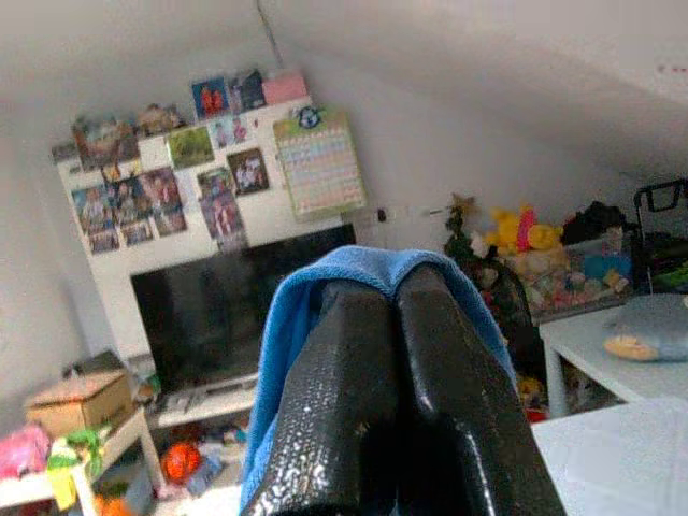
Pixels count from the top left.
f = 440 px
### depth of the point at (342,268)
9.1 cm

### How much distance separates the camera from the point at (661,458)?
56.5 cm

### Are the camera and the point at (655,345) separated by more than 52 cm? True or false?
true

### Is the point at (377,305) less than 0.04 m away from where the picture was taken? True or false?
false

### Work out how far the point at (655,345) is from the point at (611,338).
10.5 cm

